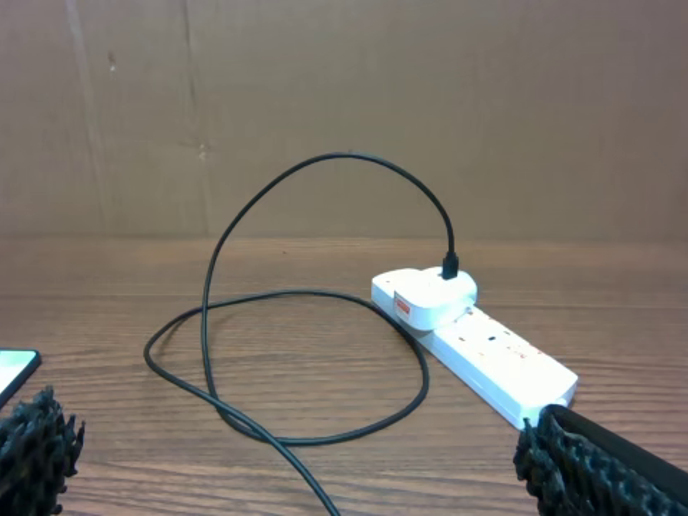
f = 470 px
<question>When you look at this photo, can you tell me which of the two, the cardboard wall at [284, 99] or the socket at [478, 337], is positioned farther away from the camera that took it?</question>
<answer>Of the two, the cardboard wall at [284, 99] and the socket at [478, 337], the farther is the cardboard wall.</answer>
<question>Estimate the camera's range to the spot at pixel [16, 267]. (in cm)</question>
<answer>Measured from the camera, the spot at pixel [16, 267] is 54.6 centimetres away.</answer>
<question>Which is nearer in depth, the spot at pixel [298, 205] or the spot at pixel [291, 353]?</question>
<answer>Of the spot at pixel [298, 205] and the spot at pixel [291, 353], nearest the camera position is the spot at pixel [291, 353].</answer>
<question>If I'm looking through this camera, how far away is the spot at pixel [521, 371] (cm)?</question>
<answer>The camera's distance to the spot at pixel [521, 371] comes out to 35.1 centimetres.</answer>
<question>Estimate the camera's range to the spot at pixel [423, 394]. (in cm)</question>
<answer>The spot at pixel [423, 394] has a depth from the camera of 36.0 centimetres.</answer>
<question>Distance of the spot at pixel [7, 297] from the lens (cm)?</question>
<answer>The z-distance from the camera to the spot at pixel [7, 297] is 48.0 centimetres.</answer>
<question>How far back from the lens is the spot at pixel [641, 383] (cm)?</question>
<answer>The range from the camera to the spot at pixel [641, 383] is 38.0 centimetres.</answer>
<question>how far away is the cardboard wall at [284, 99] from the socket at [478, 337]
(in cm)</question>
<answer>As the crow flies, the socket at [478, 337] to the cardboard wall at [284, 99] is 36.0 centimetres.</answer>
